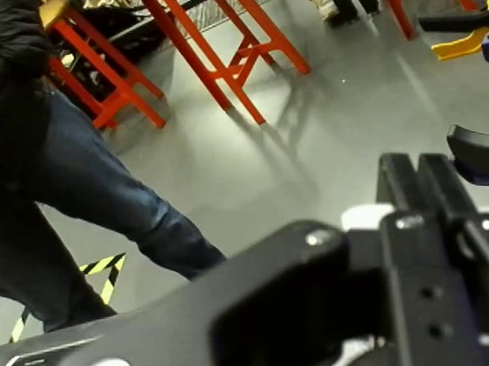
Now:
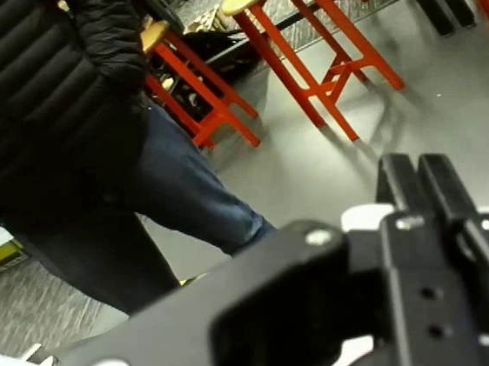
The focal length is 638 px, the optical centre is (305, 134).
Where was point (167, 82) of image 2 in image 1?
[67, 58]
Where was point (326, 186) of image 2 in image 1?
[234, 170]
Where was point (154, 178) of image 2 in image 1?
[58, 165]
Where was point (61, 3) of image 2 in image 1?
out of view
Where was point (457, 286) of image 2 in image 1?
on the gripper
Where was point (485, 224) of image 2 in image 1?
on the gripper
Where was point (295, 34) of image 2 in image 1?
[201, 13]
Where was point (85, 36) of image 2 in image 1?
out of view
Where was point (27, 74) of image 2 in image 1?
out of view
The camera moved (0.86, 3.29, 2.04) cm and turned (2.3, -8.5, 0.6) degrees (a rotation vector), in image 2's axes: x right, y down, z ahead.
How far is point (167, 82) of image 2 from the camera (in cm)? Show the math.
In image 1: (67, 58)
Lens distortion: small
Without the rotation = (67, 58) rotated by (-2.3, 8.5, -0.6) degrees = (170, 88)
Parallax in y = 88 - 82 = 6 px, too small to triangulate
Estimated depth ~ 326.3 cm
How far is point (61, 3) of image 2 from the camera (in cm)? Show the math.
In image 1: out of view, so can't triangulate
Estimated depth ~ 123.4 cm
